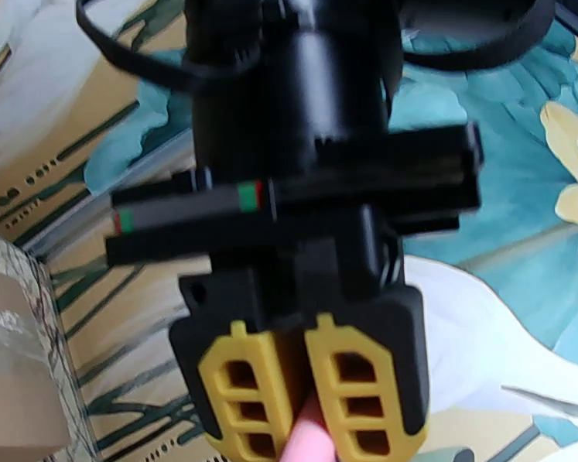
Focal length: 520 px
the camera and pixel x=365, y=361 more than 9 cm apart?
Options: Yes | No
Yes
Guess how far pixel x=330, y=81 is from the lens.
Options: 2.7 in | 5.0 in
5.0 in
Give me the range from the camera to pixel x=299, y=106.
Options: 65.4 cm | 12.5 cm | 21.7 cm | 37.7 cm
12.5 cm
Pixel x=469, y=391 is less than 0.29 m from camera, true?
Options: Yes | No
No
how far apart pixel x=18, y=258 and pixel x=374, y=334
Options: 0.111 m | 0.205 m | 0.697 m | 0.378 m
0.697 m
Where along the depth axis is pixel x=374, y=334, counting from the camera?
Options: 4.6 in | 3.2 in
4.6 in
